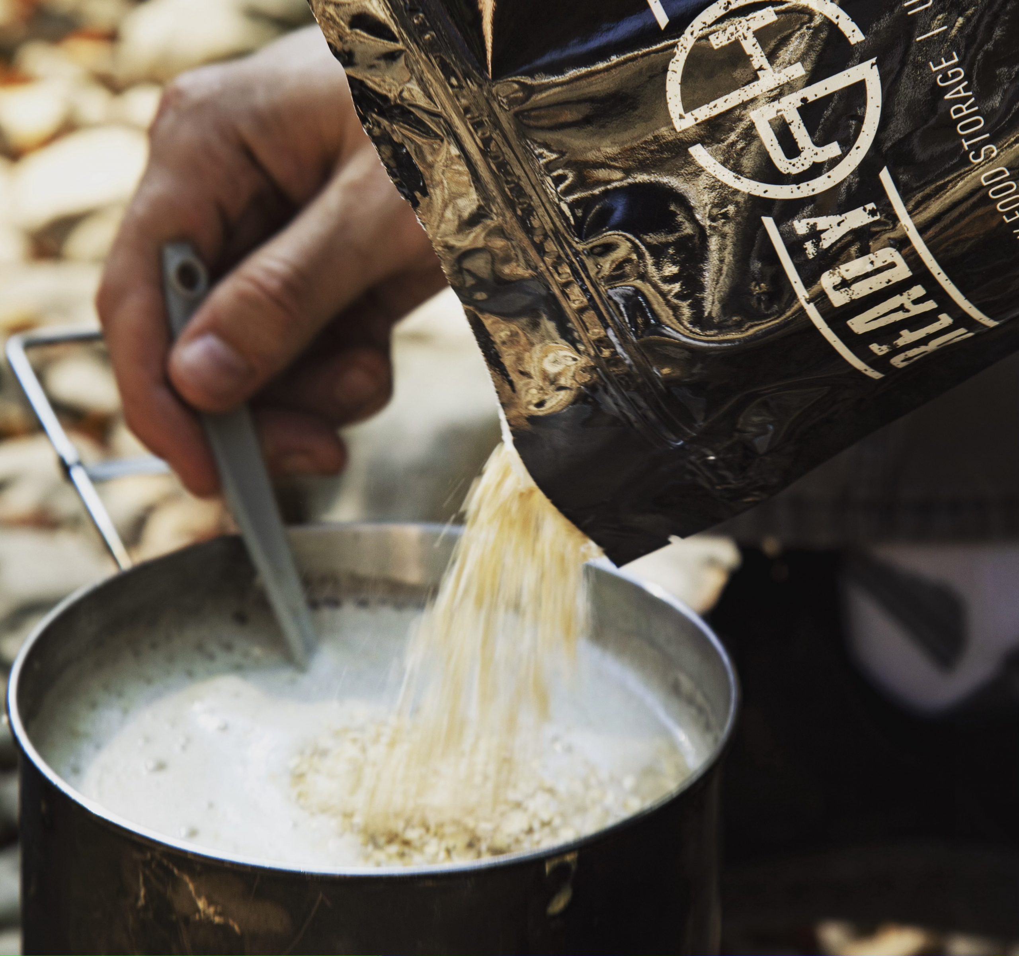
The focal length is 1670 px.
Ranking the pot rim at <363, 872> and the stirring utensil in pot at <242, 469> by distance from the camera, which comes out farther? stirring utensil in pot
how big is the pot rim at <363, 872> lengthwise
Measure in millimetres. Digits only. 129
